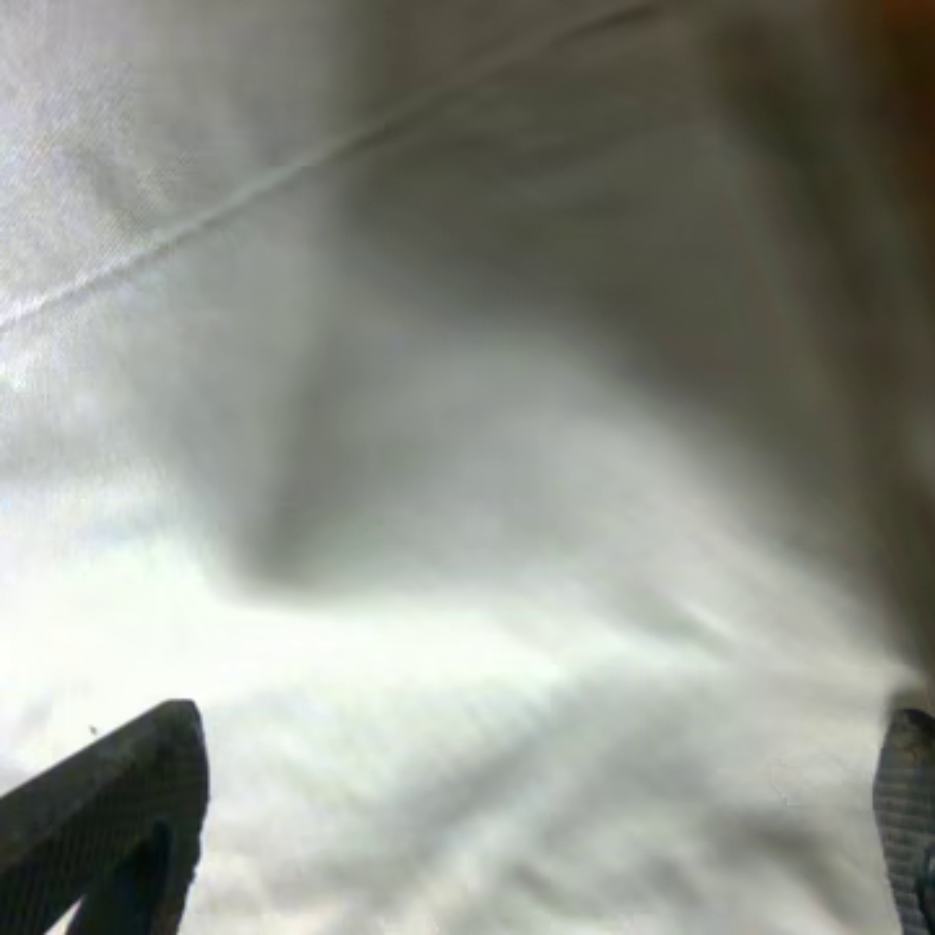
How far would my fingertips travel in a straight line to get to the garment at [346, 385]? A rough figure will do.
56 mm
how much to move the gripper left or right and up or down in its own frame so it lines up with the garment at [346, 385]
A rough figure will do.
left 27 mm, up 33 mm
